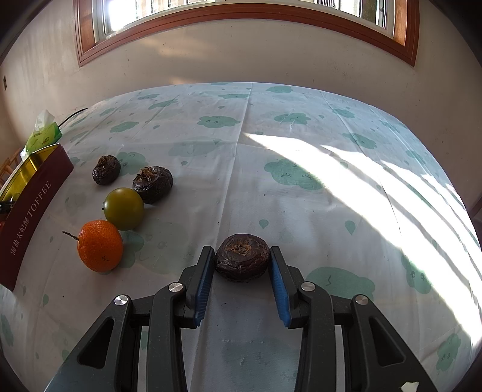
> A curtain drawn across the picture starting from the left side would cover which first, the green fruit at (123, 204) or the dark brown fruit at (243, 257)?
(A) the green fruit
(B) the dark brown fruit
(A)
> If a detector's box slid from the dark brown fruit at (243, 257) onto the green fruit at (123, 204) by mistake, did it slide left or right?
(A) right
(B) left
(B)
